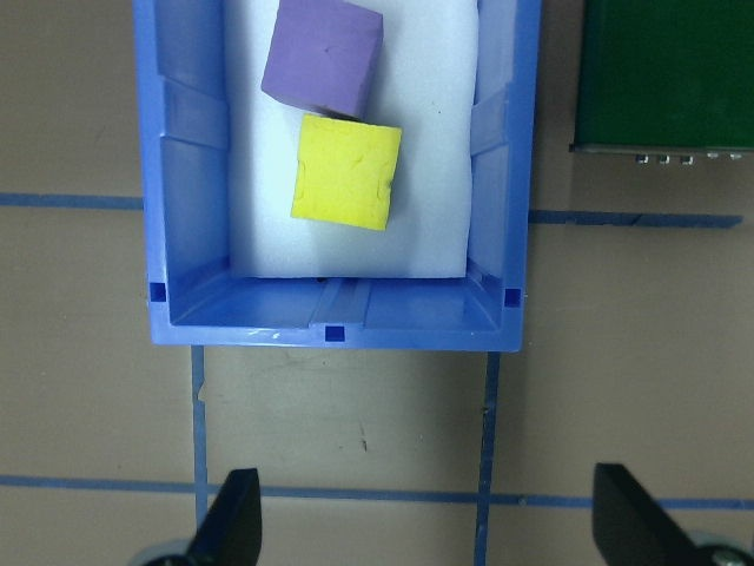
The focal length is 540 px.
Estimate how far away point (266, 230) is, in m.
0.392
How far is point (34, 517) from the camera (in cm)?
48.1
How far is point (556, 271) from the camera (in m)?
0.429
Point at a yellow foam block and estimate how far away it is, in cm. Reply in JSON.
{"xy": [346, 158], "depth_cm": 32.5}
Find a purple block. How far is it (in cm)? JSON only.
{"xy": [325, 46], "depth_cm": 31.3}
